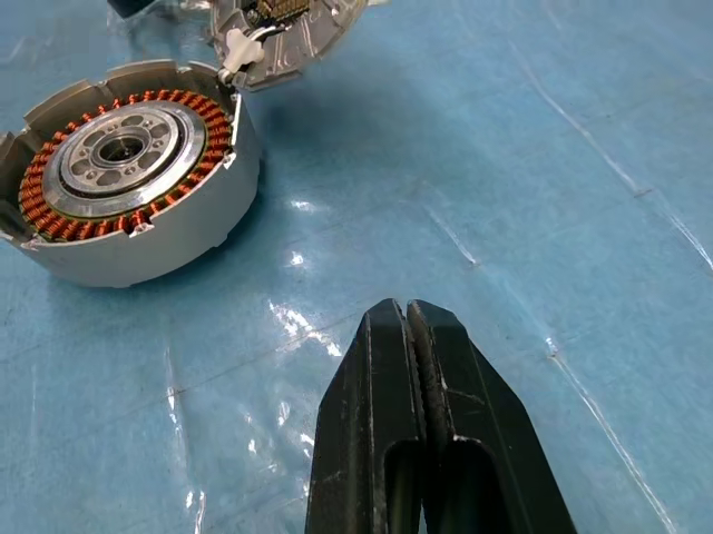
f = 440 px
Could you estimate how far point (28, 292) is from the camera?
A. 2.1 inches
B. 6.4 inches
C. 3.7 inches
B. 6.4 inches
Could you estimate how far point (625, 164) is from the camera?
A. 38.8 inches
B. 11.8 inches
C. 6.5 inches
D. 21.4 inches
C. 6.5 inches
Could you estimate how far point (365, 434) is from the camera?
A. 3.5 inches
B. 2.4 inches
B. 2.4 inches
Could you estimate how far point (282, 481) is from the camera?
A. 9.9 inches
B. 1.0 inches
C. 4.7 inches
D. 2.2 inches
C. 4.7 inches
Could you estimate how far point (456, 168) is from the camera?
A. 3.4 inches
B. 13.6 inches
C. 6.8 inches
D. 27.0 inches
C. 6.8 inches
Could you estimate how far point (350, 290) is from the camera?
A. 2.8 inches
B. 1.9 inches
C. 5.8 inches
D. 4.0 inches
C. 5.8 inches
